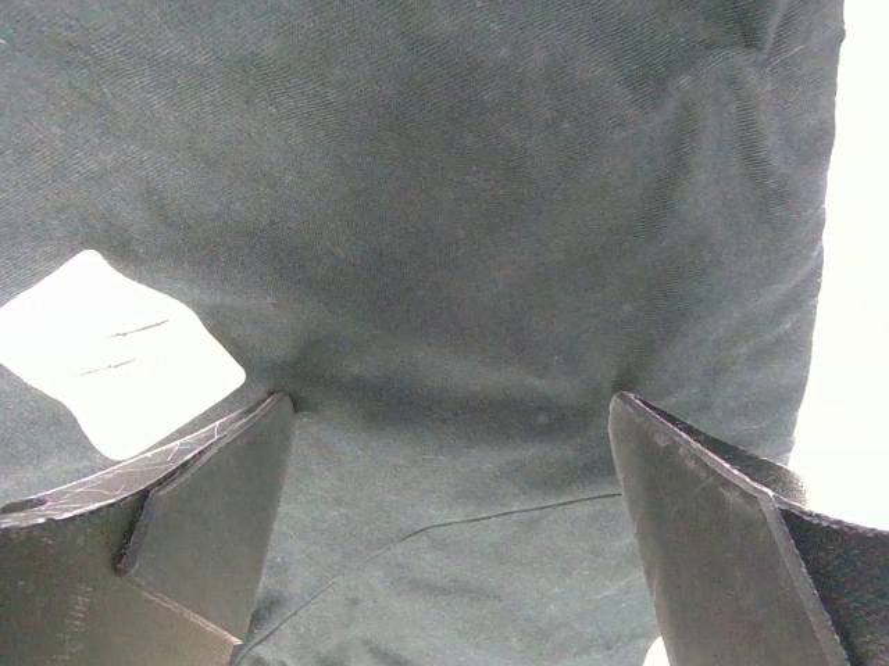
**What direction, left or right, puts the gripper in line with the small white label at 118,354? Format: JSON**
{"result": "left"}

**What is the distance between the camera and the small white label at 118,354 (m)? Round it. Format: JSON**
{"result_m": 0.14}

